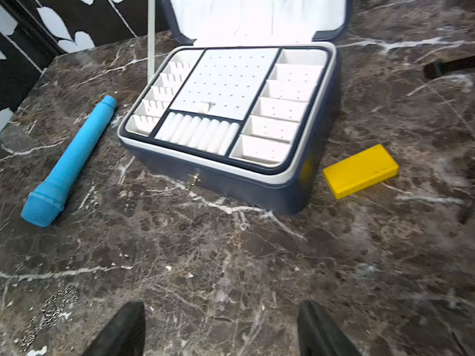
### If a radar at the camera scanned the scene, which of the small yellow block at pixel x=372, y=165 or the blue toy microphone would give the shorter echo delay?
the small yellow block

### Would a sideways shift to the camera's left take the gripper toward or away from the blue toy microphone?
toward

### Moving straight at a fixed speed, which of the blue toy microphone or the small yellow block at pixel x=372, y=165 would take the camera more seconds to touch?
the blue toy microphone

### A tray lid slides in from the camera's right side. Which is hidden last: the small yellow block at pixel x=372, y=165 or the blue toy microphone?
the blue toy microphone

### To hold on to the small yellow block at pixel x=372, y=165 with a single half-width crop, which side should I cut away, left or right?
left

